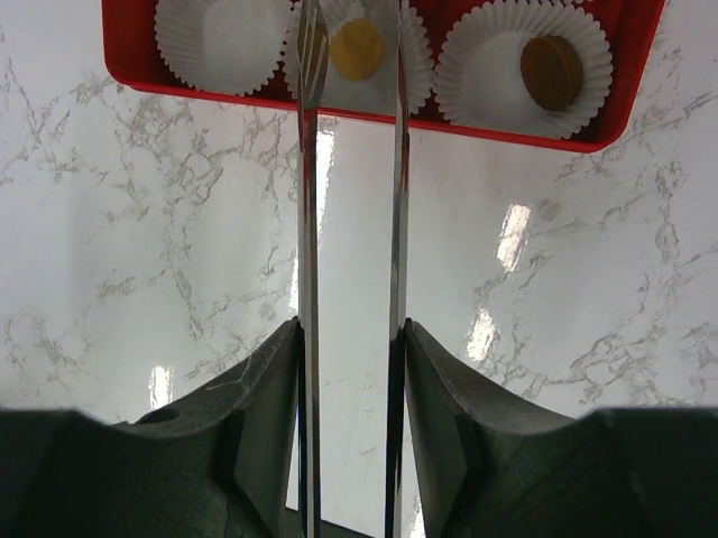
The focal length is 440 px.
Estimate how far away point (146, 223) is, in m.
0.31
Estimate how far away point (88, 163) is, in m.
0.31
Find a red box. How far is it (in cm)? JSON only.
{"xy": [629, 21], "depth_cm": 19.1}
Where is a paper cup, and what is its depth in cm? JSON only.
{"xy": [479, 86], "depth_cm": 23.6}
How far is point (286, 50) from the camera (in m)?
0.23
